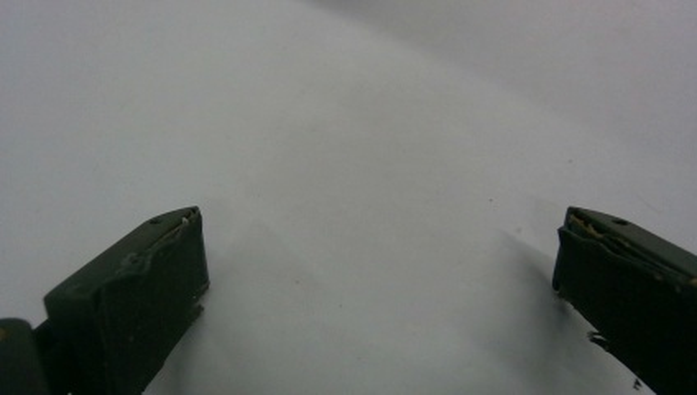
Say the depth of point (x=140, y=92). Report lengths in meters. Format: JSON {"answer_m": 0.128}
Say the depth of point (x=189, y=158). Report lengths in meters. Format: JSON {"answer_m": 0.116}
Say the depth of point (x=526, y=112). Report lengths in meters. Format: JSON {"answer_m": 0.126}
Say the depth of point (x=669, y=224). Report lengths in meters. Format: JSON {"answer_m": 0.107}
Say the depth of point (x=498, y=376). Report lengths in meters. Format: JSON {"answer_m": 0.088}
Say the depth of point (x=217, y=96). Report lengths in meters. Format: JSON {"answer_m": 0.128}
